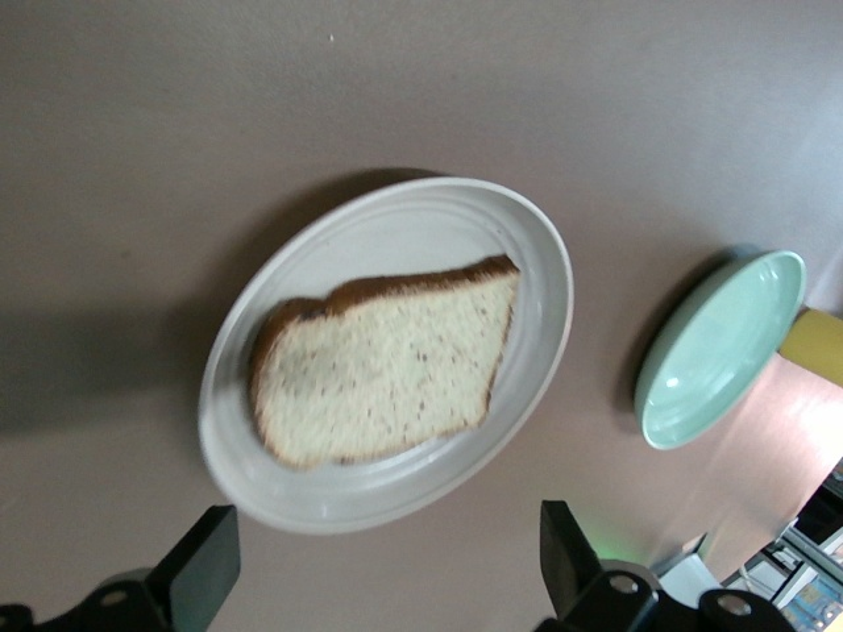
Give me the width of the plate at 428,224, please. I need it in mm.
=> ~193 mm
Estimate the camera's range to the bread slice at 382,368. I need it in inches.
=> ~9.8 in
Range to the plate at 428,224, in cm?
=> ~23.0 cm
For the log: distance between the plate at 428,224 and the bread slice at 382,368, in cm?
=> ~7.2 cm
